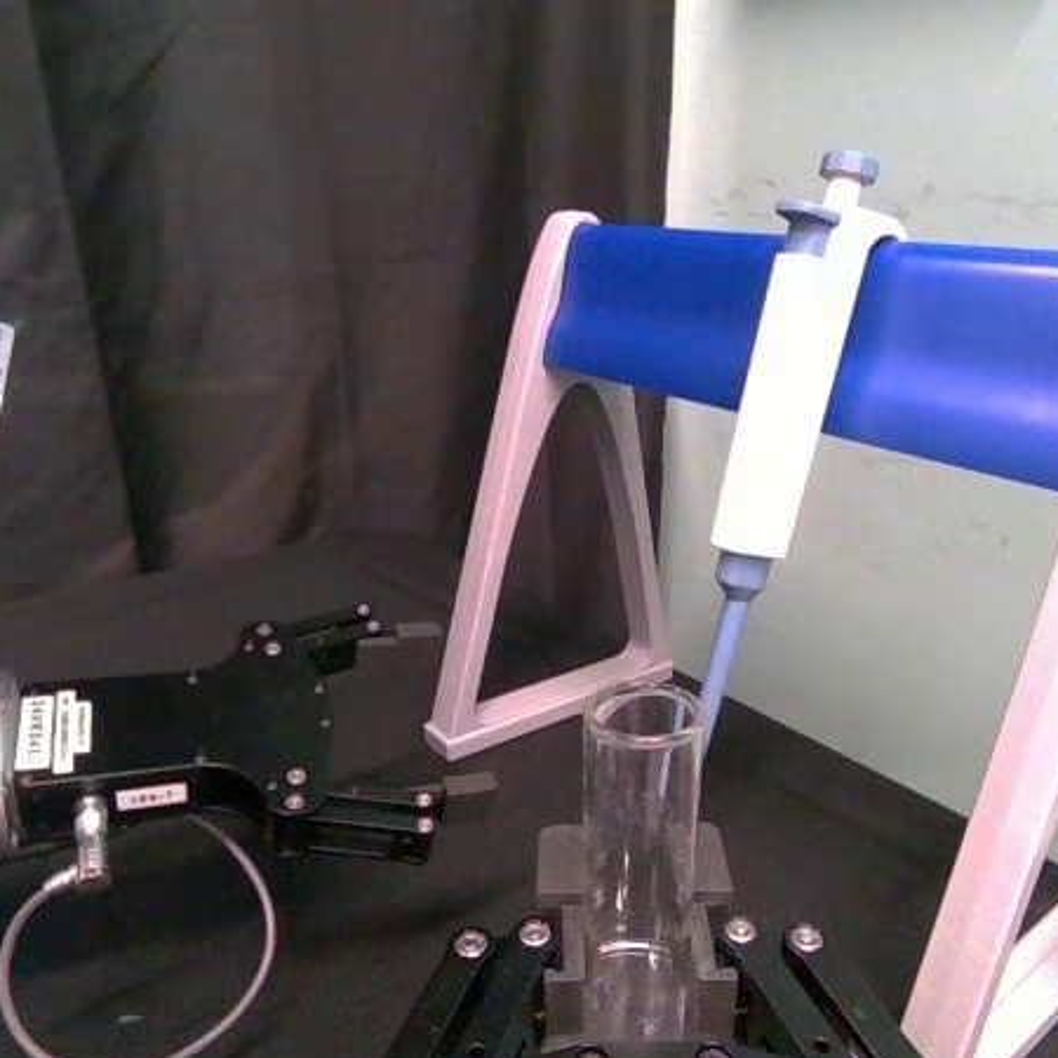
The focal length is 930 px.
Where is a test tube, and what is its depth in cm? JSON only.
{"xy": [640, 798], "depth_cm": 13.8}
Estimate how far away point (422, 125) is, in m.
0.715
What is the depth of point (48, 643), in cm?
61.2
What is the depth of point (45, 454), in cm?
63.7
